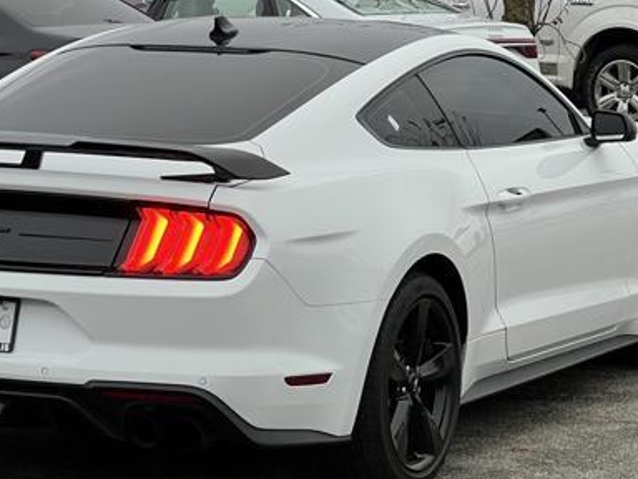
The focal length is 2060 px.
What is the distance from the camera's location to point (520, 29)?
16155mm

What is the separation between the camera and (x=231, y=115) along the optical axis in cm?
638

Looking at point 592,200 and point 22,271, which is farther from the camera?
point 592,200

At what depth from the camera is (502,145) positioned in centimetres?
714

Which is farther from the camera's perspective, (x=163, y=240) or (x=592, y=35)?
(x=592, y=35)

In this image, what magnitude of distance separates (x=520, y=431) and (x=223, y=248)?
198cm

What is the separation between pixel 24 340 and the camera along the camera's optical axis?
5682mm

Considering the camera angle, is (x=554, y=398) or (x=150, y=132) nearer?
(x=150, y=132)

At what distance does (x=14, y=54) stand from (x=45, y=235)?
8.17 meters

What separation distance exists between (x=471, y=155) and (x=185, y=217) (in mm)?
1524

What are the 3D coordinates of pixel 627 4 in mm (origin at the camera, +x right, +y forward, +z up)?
(2863, 19196, 2186)

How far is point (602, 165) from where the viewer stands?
7661 millimetres

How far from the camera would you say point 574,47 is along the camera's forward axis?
19.6 meters

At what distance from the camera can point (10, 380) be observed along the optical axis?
18.6 ft

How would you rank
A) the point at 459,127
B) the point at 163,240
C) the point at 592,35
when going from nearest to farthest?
the point at 163,240 < the point at 459,127 < the point at 592,35

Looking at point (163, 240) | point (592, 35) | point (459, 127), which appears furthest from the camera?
point (592, 35)

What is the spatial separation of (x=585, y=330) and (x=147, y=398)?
2.37 metres

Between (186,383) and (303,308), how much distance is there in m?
0.41

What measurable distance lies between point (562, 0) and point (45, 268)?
14526 millimetres

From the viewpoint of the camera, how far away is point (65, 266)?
568 centimetres

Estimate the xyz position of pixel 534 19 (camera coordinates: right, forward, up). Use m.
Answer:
(2.03, 19.50, 2.08)

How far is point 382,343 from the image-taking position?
19.7ft

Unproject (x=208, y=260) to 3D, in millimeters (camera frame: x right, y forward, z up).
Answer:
(-301, 5600, -57)
